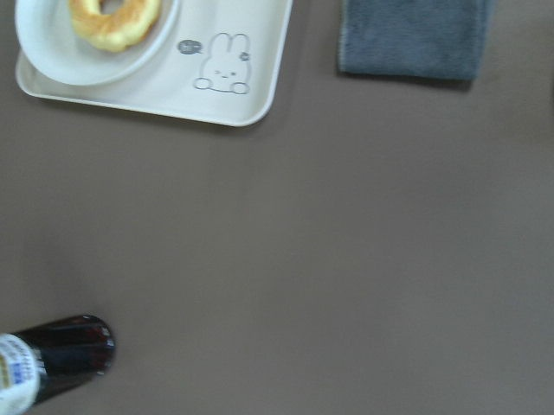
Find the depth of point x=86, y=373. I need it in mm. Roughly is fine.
Approximately 365 mm.
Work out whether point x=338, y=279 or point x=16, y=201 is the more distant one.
Point x=16, y=201.
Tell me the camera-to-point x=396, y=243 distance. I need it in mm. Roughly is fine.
Approximately 353 mm.
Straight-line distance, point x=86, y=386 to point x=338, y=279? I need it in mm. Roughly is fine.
Approximately 277 mm.
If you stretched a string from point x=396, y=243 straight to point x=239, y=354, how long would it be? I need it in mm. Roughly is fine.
Approximately 176 mm.
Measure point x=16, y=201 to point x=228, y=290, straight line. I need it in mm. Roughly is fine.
Approximately 270 mm.
